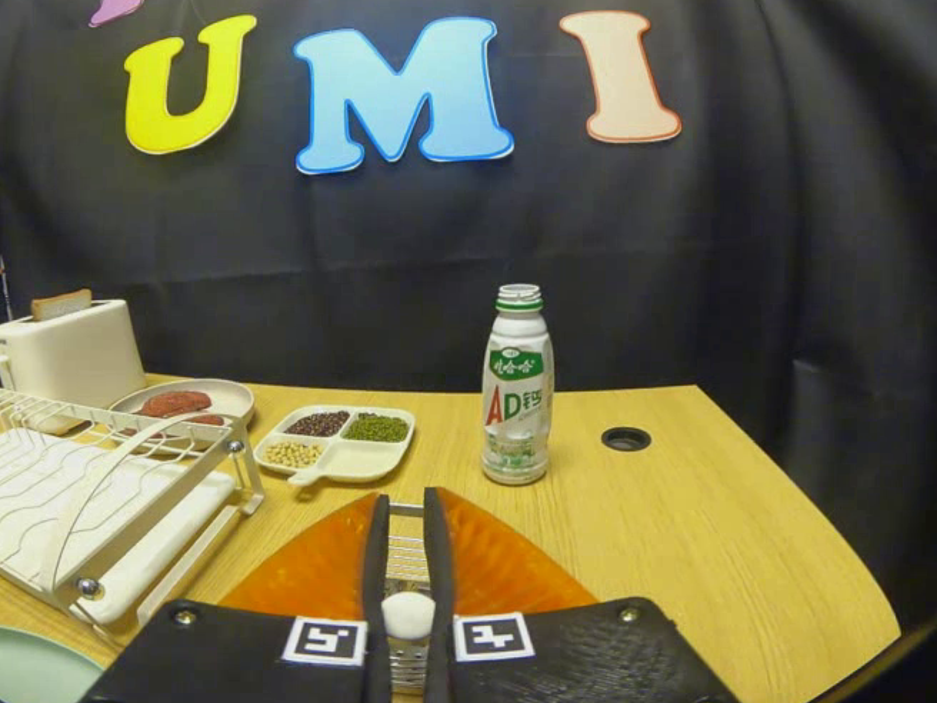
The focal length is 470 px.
Hey, how wide's the drink bottle located at 514,386?

59 mm

need distance the white toaster located at 67,352 to the light wooden table located at 713,550

715 mm

